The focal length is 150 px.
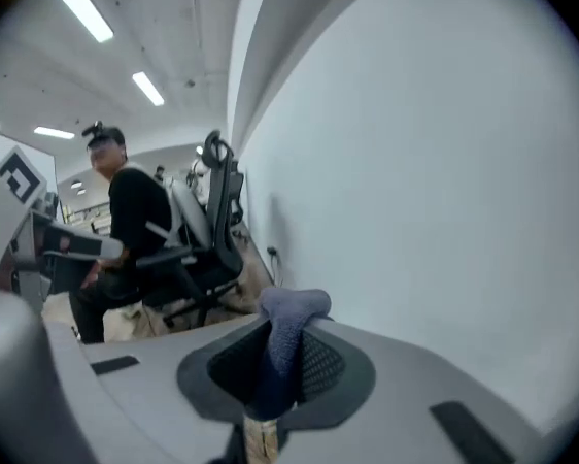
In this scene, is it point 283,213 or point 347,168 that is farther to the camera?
point 283,213

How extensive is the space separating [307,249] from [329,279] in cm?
17.1

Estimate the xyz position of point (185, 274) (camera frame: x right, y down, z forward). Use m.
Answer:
(-0.463, 0.191, 0.599)

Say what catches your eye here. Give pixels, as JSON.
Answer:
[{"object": "wall", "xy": [432, 180]}]

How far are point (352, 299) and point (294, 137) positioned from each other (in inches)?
25.42

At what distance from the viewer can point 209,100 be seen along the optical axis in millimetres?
3034

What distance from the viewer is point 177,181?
714 millimetres

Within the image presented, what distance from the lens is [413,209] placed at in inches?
9.25

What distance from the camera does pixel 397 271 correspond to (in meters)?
0.279

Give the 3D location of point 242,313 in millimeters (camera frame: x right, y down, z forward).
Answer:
(-310, 550, 938)

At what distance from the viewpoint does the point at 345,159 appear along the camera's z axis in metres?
0.370

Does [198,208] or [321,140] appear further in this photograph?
[198,208]

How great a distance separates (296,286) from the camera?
819 mm

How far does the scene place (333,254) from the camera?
48.4 cm

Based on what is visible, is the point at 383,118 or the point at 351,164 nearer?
the point at 383,118

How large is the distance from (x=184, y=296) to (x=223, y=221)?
419 millimetres

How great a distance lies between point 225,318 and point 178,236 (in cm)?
68.4

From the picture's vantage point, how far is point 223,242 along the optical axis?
762mm
